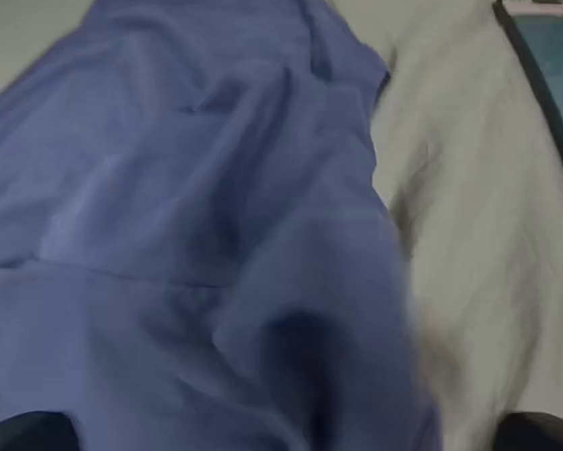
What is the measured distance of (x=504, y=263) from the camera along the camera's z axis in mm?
147

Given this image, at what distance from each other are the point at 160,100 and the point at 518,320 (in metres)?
0.248

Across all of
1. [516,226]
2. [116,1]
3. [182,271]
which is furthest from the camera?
[116,1]

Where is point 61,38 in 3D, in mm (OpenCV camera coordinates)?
(-234, -202, 336)

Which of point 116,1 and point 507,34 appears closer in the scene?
point 507,34

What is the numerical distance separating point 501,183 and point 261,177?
12.6 cm

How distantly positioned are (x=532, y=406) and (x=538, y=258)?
0.063 metres

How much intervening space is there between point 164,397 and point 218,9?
0.293 m

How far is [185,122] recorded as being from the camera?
24.1 cm

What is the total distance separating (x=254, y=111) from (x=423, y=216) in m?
0.119

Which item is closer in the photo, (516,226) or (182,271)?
(516,226)

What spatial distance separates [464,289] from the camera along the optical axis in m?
0.146

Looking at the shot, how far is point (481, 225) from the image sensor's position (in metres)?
0.156

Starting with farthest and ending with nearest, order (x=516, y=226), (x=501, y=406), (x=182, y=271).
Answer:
(x=182, y=271) > (x=516, y=226) > (x=501, y=406)

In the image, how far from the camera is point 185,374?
0.171 meters

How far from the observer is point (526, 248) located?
0.482ft

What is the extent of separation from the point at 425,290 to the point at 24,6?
70.4cm

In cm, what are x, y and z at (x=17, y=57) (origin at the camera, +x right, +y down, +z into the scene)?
(-32.6, -21.3, 37.4)

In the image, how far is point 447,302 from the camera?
0.479 feet

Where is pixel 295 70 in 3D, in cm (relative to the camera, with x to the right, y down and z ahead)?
(0.9, -10.1, 23.8)

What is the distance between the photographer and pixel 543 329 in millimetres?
131

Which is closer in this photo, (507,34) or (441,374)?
(441,374)

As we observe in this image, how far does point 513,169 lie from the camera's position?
162 mm
